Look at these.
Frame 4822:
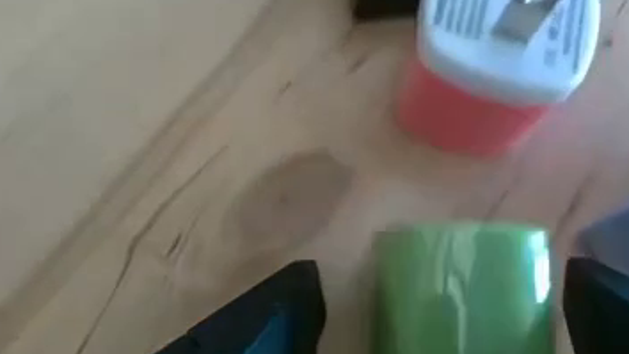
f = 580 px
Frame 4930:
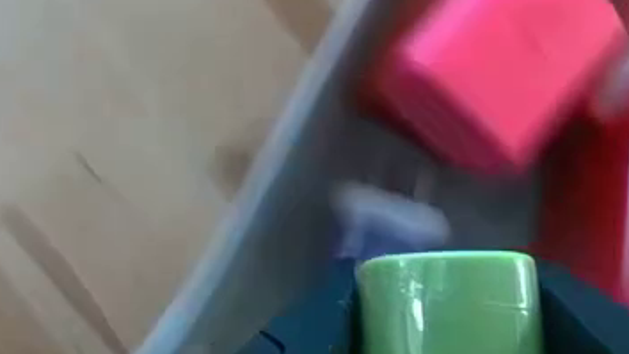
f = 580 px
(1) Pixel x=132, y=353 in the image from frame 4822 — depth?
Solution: 9.3 centimetres.
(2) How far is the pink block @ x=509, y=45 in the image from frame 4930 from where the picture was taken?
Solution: 10.8 centimetres.
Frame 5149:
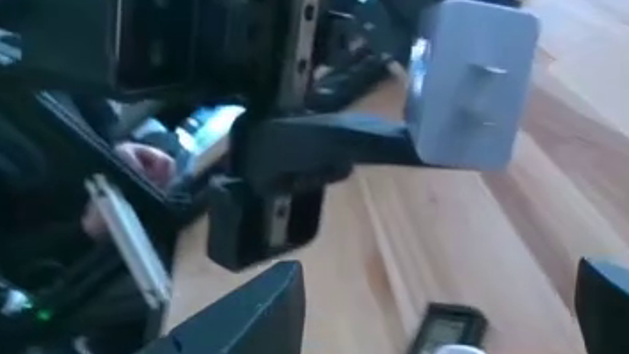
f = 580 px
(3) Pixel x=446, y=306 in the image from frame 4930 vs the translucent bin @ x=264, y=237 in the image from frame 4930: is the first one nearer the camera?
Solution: Yes.
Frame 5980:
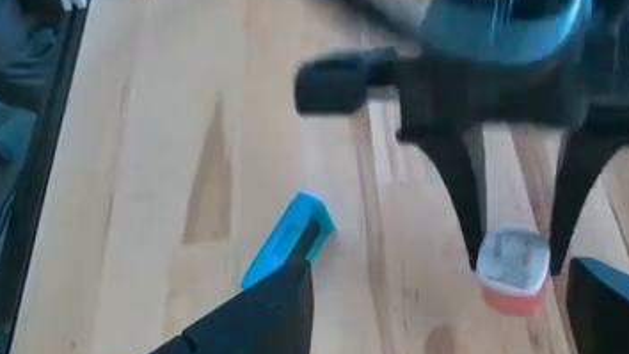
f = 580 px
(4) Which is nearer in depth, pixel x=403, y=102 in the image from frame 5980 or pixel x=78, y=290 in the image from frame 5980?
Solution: Pixel x=403, y=102 in the image from frame 5980.
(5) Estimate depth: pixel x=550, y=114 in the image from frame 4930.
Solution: 10.8 centimetres.
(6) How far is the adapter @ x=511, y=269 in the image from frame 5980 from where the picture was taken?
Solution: 23.9 centimetres.
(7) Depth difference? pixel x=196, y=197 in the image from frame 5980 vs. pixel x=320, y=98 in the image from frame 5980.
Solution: 15.3 centimetres.
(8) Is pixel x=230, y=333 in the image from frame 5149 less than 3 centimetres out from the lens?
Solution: No.
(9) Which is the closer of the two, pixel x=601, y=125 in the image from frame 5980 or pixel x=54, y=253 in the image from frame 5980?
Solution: Pixel x=601, y=125 in the image from frame 5980.
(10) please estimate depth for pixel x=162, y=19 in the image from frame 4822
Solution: 10.7 centimetres.
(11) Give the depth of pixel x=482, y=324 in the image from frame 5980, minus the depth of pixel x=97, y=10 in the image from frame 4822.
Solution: 18.9 centimetres.
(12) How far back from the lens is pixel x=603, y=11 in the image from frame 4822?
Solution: 11.2 centimetres.
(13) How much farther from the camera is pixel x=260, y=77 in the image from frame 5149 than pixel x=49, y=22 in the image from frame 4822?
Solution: 10.9 centimetres.
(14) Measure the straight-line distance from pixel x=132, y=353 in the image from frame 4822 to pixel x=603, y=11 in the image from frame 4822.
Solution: 10.8 centimetres.
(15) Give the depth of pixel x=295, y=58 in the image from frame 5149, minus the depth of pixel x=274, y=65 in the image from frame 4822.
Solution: 10.8 centimetres.
